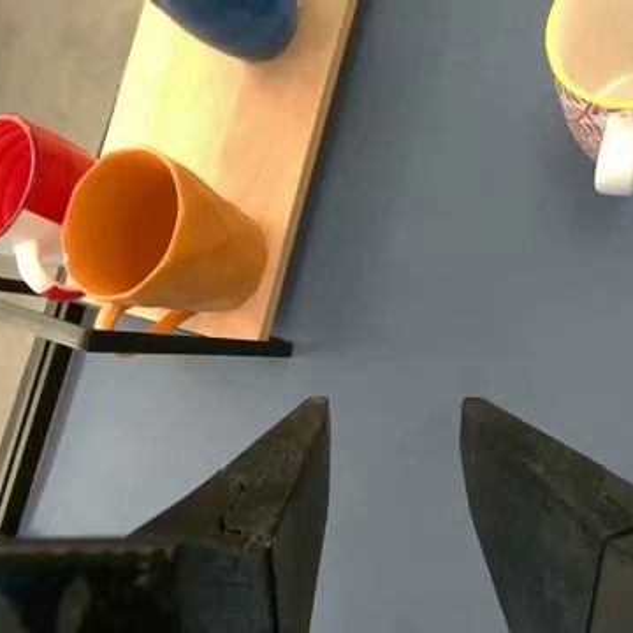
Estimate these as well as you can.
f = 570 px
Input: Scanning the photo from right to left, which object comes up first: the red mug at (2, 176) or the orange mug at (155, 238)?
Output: The orange mug
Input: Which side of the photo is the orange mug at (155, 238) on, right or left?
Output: Left
